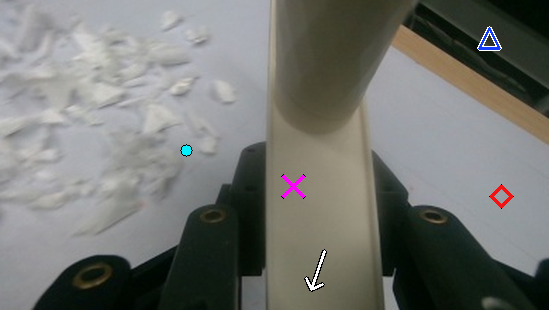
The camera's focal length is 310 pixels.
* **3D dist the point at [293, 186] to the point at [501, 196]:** 272 millimetres.
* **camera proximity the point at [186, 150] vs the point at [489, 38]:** The point at [186, 150].
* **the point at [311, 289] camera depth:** 68 millimetres.
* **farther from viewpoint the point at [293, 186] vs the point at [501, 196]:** The point at [501, 196].
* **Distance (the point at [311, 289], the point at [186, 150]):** 168 millimetres.
